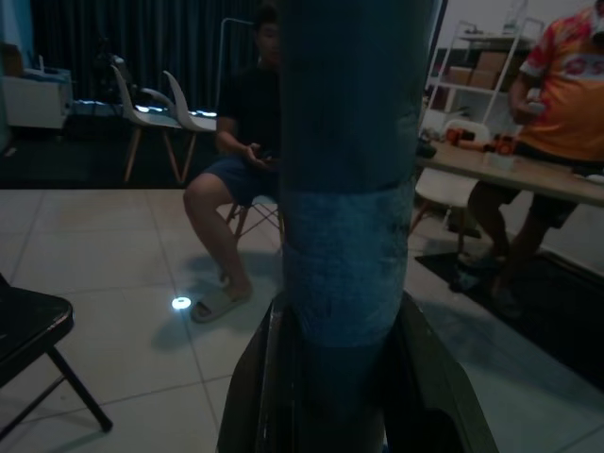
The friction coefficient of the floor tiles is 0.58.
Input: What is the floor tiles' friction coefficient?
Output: The floor tiles' friction coefficient is 0.58.
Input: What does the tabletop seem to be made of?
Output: Wood or wood-look board
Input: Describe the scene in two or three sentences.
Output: A dim room with a pale tiled floor is seen past a thick dark column close to the camera. One person in dark clothes sits on a chair, while another in an orange patterned shirt stands by a table on the right. White chairs and a dark curtain are in the background.
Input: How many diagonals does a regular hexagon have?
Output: A regular hexagon has nine diagonals.
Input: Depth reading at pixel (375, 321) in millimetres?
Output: about 74 millimeters
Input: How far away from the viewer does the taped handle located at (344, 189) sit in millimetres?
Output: about 65 millimeters
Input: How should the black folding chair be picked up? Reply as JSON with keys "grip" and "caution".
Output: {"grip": "Hold the frame firmly on both sides", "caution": "Keep fingers clear of the folding joints"}
